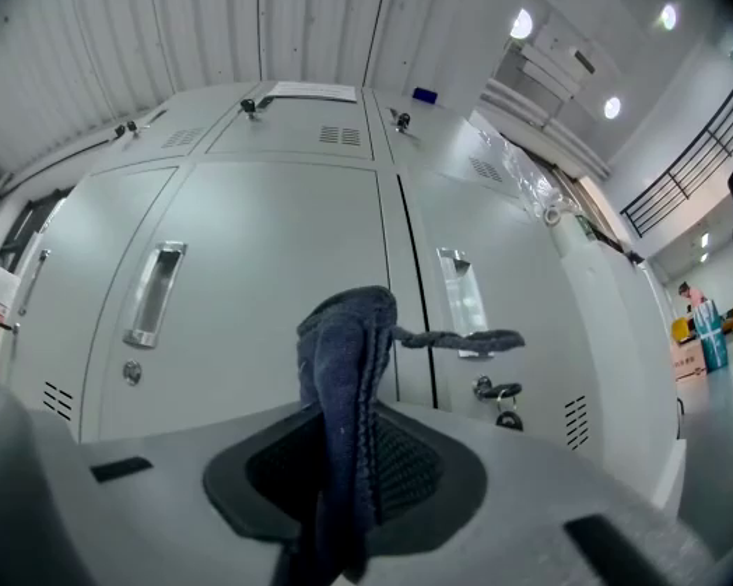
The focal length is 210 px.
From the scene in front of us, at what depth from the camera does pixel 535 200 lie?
37.9cm

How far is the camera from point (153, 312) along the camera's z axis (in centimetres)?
13.5

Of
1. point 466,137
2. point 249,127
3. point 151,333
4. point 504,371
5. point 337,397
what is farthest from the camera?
point 466,137

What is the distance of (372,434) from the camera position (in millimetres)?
86

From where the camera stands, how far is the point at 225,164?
22.9 centimetres

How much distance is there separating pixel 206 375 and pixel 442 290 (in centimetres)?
21.9

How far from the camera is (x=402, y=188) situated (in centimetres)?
27.0

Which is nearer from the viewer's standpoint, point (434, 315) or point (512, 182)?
point (434, 315)

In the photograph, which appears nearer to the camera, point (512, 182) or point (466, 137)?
point (512, 182)

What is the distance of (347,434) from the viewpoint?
0.08m

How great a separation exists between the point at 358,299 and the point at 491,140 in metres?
0.73

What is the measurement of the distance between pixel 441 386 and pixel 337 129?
1.359ft

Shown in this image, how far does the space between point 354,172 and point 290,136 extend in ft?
0.46

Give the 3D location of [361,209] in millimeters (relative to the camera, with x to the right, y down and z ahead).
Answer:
(-5, -97, 235)

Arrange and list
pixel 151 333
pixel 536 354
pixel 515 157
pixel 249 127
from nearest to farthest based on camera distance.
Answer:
pixel 151 333 → pixel 536 354 → pixel 249 127 → pixel 515 157

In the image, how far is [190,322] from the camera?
142 millimetres

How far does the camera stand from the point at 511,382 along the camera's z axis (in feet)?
0.59

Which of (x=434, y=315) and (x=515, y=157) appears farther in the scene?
(x=515, y=157)

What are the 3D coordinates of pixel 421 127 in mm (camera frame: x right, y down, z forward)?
(129, -366, 398)

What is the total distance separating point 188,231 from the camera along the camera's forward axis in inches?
6.91

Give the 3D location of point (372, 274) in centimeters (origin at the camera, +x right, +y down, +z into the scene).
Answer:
(0.6, -1.7, 19.9)

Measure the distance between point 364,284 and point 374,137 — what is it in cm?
29.9

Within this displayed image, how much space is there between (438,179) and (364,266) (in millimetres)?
216
